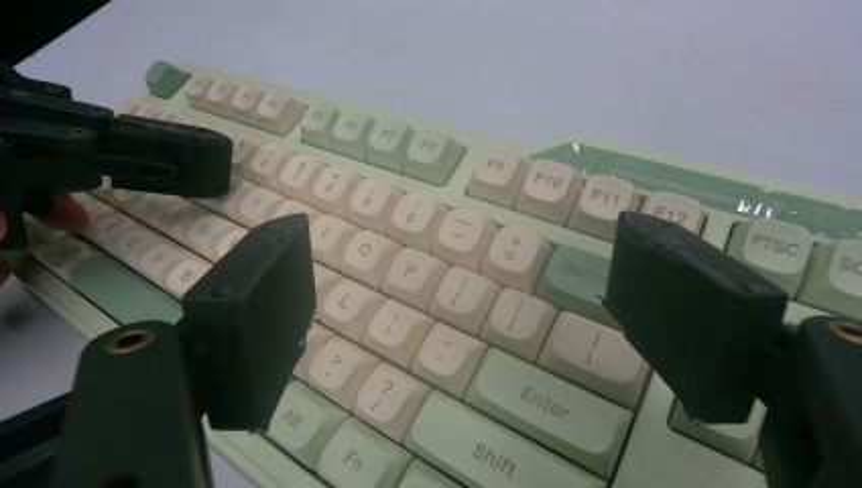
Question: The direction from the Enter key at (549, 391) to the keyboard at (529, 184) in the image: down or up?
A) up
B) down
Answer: A) up

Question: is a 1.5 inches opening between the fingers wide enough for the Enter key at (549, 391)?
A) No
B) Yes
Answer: B) Yes

